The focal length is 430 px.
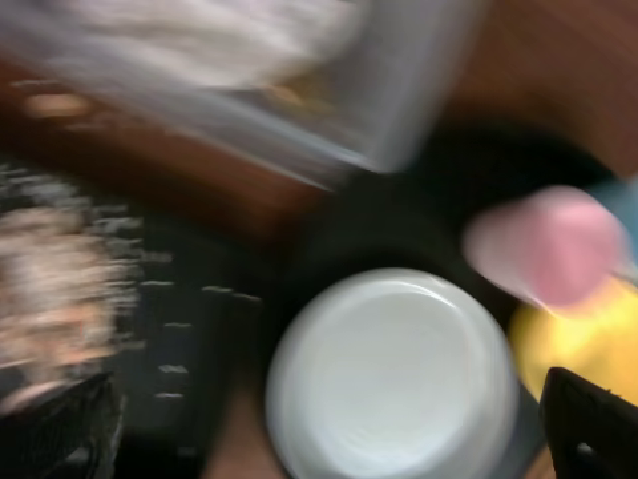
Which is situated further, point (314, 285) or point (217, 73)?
point (314, 285)

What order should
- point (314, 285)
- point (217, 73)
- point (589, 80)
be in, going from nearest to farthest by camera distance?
point (217, 73)
point (314, 285)
point (589, 80)

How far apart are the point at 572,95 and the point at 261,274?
30.7cm

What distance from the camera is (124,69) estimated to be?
0.30 m

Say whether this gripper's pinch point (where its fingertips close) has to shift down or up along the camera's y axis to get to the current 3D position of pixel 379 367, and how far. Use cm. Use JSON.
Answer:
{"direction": "down", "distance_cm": 6.6}

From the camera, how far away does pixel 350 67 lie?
326 millimetres

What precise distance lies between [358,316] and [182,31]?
232 mm

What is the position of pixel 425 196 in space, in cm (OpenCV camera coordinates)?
(8.5, -3.4, 34.1)

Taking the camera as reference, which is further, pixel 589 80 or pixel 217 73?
pixel 589 80

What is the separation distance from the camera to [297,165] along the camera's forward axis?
1.066 feet

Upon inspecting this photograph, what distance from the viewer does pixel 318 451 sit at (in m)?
0.32

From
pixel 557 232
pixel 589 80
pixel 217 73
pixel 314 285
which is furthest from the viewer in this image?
pixel 589 80

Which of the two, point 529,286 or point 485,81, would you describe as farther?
point 485,81

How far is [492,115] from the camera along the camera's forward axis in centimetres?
35.4

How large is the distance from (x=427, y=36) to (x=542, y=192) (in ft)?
0.53

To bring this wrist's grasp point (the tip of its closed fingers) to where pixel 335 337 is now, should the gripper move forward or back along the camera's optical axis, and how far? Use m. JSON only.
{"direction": "forward", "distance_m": 0.232}

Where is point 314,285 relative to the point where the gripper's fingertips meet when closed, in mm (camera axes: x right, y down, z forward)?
(-6, 1, 232)

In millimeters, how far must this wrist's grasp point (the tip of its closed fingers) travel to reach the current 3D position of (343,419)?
258

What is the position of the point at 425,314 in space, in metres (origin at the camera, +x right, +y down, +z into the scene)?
(0.085, 0.059, 0.338)

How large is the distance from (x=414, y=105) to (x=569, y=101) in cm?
14.6

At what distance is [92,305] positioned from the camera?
299 millimetres

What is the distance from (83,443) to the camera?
0.08 metres

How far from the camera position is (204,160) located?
1.041 ft

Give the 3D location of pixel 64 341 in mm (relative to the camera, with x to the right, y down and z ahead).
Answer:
(-172, 69, 297)

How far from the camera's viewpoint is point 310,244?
325 mm

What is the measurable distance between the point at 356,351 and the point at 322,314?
0.132 ft

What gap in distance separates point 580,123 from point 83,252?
410mm
